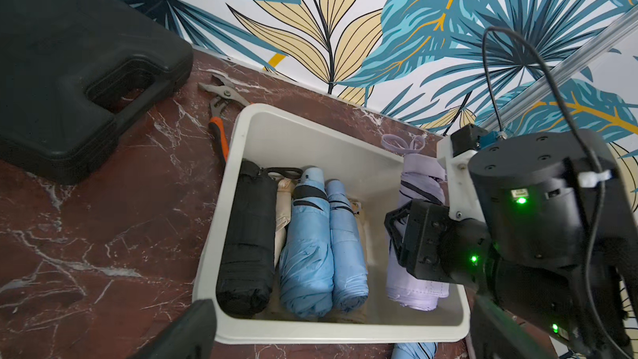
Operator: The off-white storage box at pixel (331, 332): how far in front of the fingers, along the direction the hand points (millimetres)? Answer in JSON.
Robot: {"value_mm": 69}
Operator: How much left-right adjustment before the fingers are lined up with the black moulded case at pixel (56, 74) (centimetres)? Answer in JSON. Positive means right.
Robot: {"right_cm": -30.0}
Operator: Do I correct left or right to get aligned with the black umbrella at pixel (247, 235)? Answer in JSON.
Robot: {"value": "left"}
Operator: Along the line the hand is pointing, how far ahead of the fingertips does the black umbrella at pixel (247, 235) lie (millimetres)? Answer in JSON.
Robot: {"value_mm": 135}
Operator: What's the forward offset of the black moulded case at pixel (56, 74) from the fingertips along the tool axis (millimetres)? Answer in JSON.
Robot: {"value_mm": 225}
